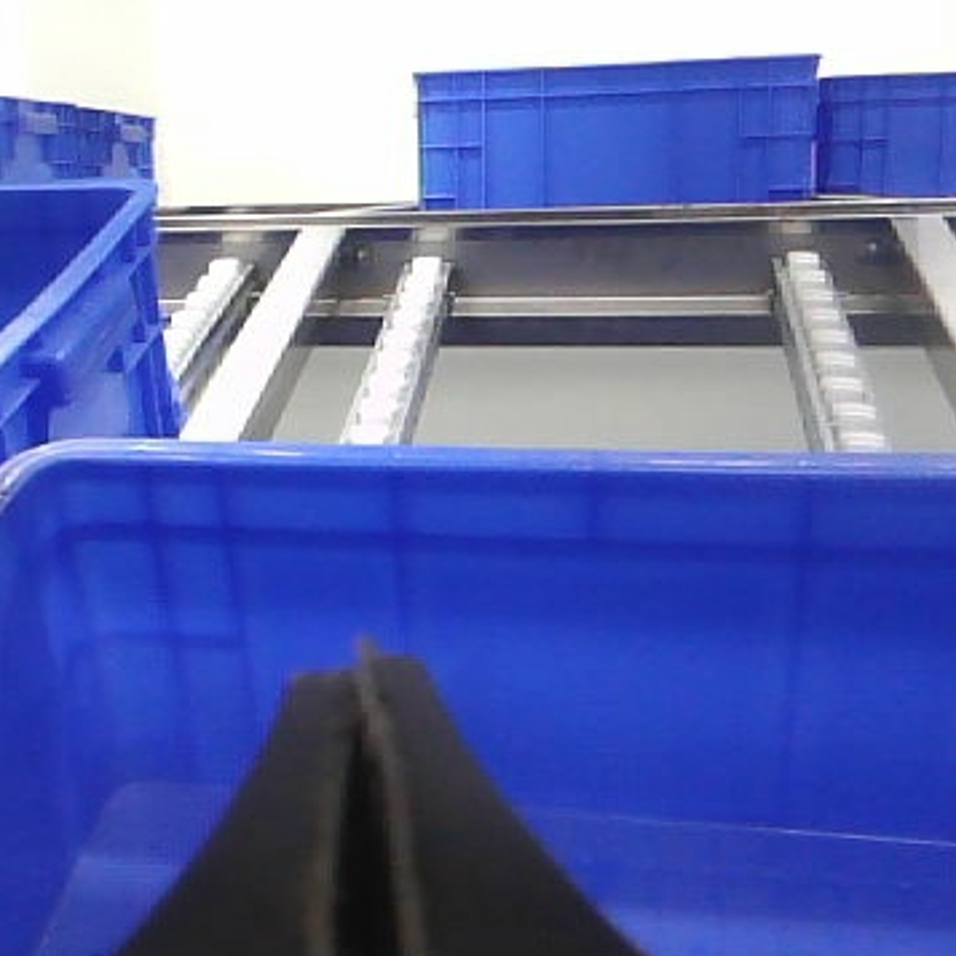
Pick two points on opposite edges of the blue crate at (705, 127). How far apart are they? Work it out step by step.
Physical size ≈ 42.2 cm
Edges: (422, 138), (816, 127)
Size in the image = sqrt((816 - 422)^2 + (138 - 127)^2) = 394 px
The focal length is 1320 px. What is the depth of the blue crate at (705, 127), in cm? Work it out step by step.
Depth = focal length * physical size / size in the image = 1320 * 42.2 / 394 = 141.4 cm
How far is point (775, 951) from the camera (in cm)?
46.0
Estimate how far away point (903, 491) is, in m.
0.433
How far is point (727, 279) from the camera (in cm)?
110.2
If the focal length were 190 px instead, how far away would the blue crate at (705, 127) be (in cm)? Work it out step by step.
Depth = focal length * physical size / size in the image = 190 * 42.2 / 394 = 20.4 cm
